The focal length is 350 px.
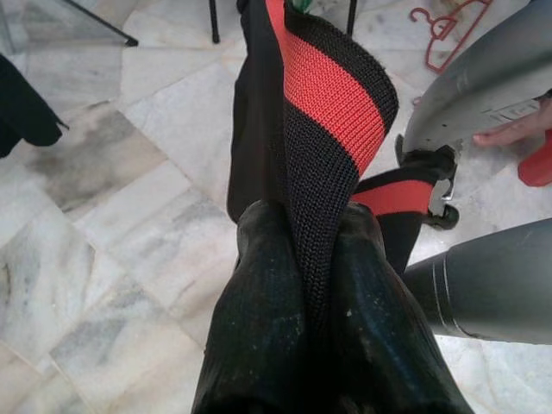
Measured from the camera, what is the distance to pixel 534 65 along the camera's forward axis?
31.0 centimetres

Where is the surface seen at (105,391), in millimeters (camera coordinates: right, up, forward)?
(-386, -412, 772)

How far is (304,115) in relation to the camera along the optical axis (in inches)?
2.82

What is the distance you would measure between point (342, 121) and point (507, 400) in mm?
884

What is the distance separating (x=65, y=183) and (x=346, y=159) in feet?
3.44

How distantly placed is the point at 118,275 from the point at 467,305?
792 millimetres

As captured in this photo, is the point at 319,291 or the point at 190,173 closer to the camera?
the point at 319,291

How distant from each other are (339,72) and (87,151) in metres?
1.05

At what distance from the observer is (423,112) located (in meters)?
0.46

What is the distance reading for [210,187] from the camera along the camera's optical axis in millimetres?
902

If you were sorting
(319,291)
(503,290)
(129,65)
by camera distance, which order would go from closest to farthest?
1. (319,291)
2. (503,290)
3. (129,65)

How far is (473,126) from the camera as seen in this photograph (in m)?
0.41

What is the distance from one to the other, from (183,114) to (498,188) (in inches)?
33.41

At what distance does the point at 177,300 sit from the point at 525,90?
29.93 inches

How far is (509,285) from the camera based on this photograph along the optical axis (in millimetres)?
246

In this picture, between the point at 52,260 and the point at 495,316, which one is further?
the point at 52,260

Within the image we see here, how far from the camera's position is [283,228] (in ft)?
0.23

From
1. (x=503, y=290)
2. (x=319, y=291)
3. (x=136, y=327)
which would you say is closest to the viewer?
(x=319, y=291)

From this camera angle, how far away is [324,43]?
0.07m

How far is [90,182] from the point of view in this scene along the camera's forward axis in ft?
3.05

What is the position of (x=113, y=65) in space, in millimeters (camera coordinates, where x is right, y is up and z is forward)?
(-495, 432, 1038)

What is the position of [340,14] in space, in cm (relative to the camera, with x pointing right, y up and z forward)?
(19.1, 58.8, 104.5)
